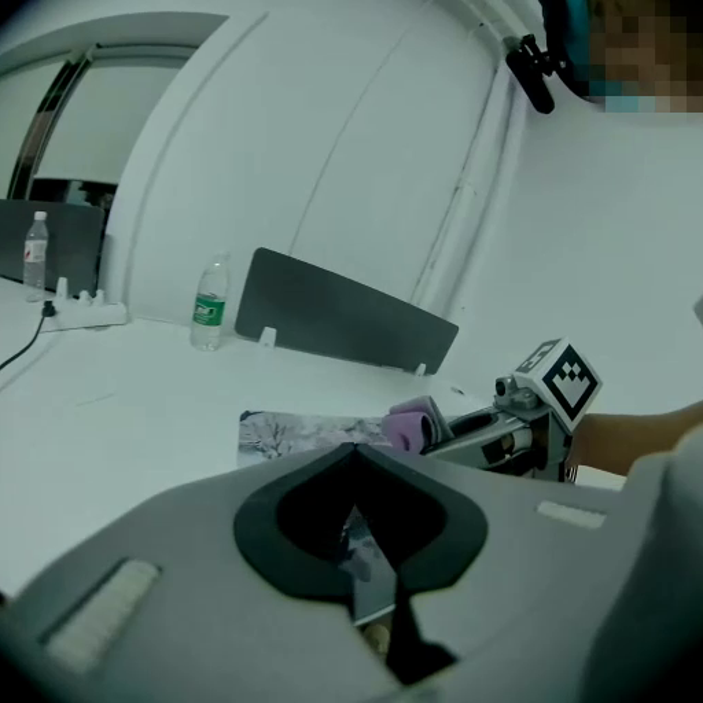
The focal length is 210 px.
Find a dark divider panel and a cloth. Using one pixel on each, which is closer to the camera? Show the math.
Dark divider panel: at (350, 315), depth ~ 61.7 cm
Cloth: at (408, 423), depth ~ 18.3 cm
Comparison: 18.3 < 61.7
Answer: cloth
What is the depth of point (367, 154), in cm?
54.1
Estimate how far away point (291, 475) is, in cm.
7.0
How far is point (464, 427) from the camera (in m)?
0.217
